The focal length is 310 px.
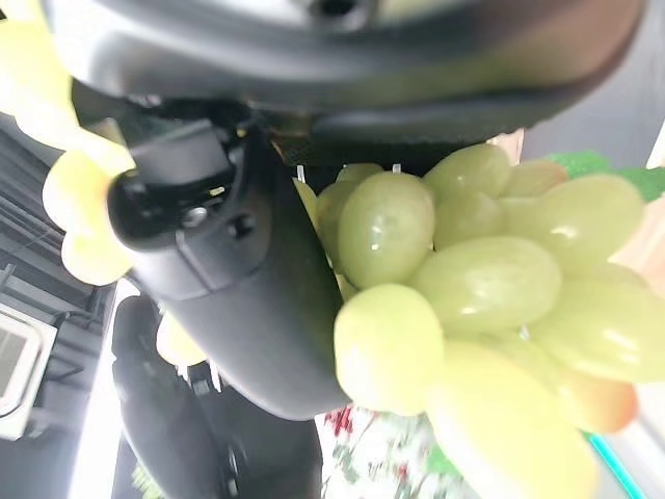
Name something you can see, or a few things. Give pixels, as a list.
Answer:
- grapes [488,282]

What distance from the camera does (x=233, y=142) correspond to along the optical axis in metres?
0.058

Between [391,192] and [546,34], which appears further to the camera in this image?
[391,192]

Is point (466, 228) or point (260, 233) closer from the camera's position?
point (260, 233)

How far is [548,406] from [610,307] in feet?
0.102

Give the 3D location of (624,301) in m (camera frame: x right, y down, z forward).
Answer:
(0.069, 0.010, 0.072)

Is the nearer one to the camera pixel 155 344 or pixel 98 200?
pixel 98 200

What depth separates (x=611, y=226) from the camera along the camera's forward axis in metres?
0.074

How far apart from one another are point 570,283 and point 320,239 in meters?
0.066

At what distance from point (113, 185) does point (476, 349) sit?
0.082 meters

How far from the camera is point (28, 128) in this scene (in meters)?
0.080

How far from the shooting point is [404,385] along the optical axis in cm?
6.2

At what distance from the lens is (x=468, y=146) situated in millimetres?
87

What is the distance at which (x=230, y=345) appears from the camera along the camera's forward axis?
65 mm

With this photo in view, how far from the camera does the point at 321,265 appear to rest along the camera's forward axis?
0.074 metres

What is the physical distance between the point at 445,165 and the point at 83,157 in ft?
0.338

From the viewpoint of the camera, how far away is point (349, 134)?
0.062 metres

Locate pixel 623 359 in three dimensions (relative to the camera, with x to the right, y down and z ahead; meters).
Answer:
(0.066, 0.023, 0.069)
